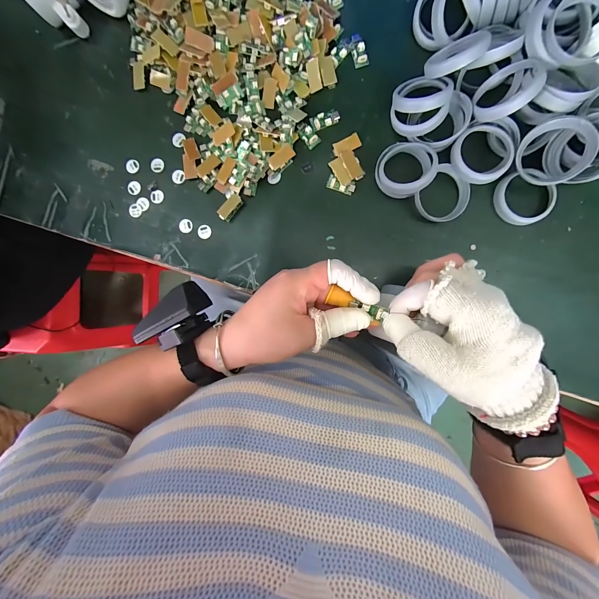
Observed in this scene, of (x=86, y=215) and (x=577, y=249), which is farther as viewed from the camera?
(x=86, y=215)

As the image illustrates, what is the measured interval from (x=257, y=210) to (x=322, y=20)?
0.228 metres

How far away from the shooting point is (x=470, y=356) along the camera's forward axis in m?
0.190

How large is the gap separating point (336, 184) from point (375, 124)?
8.2 cm

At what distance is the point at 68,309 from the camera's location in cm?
72.9

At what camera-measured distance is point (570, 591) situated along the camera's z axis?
19.5cm

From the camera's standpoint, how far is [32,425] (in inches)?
9.81

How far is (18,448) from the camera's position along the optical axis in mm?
223

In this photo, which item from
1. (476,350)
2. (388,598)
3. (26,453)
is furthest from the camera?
(26,453)

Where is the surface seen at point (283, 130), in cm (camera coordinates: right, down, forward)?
(-1.9, -19.9, 32.0)

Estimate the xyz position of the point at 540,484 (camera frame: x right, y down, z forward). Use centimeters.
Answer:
(20.7, 15.8, 23.4)

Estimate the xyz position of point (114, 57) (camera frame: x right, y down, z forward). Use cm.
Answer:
(-24.1, -31.7, 35.7)

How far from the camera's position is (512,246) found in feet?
1.006

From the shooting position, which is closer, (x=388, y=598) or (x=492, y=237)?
(x=388, y=598)

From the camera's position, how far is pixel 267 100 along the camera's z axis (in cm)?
33.0

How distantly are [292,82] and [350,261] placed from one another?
223 millimetres

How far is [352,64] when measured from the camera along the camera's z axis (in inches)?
12.41

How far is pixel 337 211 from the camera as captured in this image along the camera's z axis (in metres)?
0.323

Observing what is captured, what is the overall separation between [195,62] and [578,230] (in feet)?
1.585

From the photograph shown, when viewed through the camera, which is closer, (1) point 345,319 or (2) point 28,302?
(1) point 345,319

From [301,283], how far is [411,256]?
0.165 m

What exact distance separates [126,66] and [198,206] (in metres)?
0.211

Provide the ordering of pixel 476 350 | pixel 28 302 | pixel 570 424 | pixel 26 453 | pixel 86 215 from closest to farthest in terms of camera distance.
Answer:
pixel 476 350 < pixel 26 453 < pixel 86 215 < pixel 28 302 < pixel 570 424
